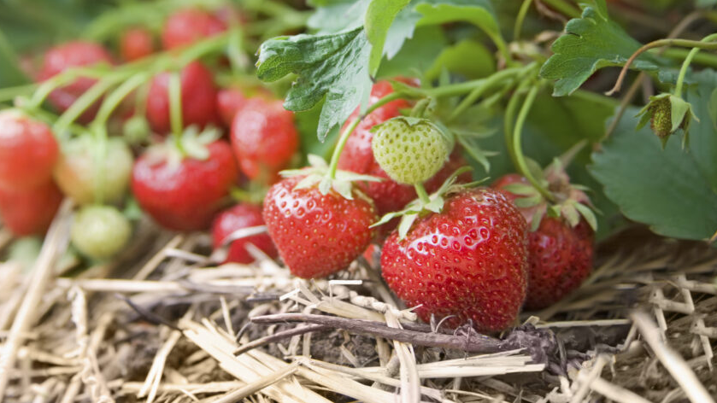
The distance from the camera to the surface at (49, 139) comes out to 14 inches.
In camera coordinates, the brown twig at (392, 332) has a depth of 10 inches.
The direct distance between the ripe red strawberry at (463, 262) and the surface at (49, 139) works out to 6 inches.
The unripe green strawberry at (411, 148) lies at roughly 10 inches from the camera.
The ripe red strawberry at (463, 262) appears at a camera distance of 10 inches.
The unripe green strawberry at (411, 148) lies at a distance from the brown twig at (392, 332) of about 2 inches.
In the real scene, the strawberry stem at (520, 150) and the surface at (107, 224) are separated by 5 inches, point to point.
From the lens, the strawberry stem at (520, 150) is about 11 inches away.
